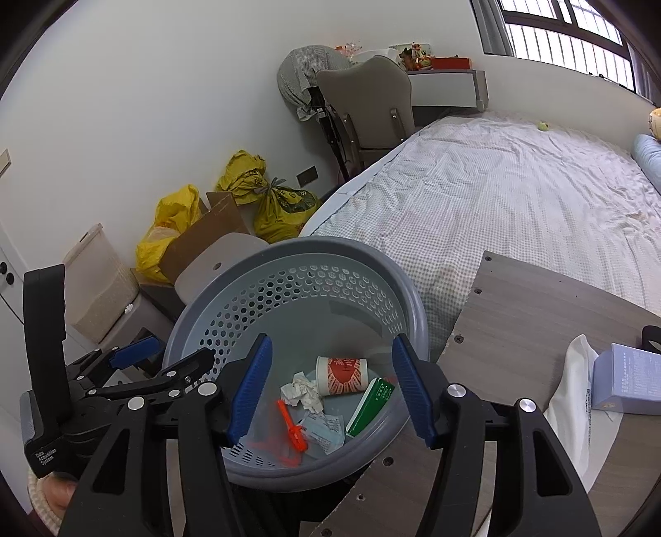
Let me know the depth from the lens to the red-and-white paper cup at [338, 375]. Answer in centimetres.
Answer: I'd estimate 37.8 cm.
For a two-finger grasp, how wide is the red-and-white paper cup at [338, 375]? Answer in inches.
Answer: Just about 3.1 in.
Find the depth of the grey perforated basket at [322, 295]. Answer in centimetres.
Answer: It's 34.7 cm away.
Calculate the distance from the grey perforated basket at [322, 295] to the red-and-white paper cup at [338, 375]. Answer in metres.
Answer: roughly 0.133 m
